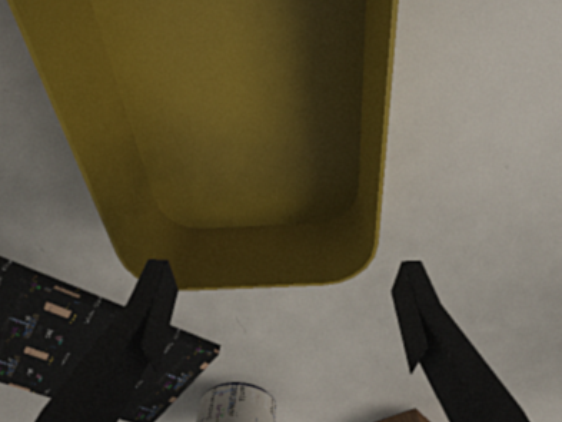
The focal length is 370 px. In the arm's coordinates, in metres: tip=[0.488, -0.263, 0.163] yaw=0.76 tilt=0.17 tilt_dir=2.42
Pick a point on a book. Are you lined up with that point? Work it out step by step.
Book: at (27, 326)
Where the gripper would land: (288, 168)
Error right in the picture ≈ -0.206 m
Error up in the picture ≈ -0.142 m
Picture right, in the arm's axes = (cos(yaw), sin(yaw)) = (cos(0.76), sin(0.76)) = (0.725, 0.689)
Picture up, in the arm's axes = (-sin(yaw), cos(yaw)) = (-0.689, 0.725)
Move = error right × picture right + error up × picture up = -0.206 × (0.725, 0.689) + (-0.142) × (-0.689, 0.725) = (-0.052, -0.245) m
Goal = tip + move = (0.488, -0.263) + (-0.052, -0.245) = (0.436, -0.508) m
Distance to move = √((-0.052)² + (-0.245)²) = 0.250 m
Lined up (within 0.02 m)? 0.250 ≥ 0.02, so no
